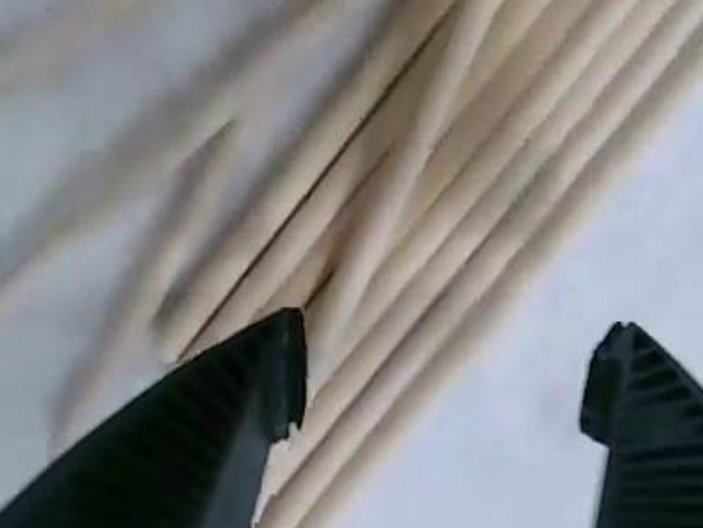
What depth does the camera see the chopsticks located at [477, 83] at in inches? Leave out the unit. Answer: 5.7
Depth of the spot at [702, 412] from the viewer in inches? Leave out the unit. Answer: 3.9
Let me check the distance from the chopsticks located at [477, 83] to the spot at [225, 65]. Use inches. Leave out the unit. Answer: 1.8
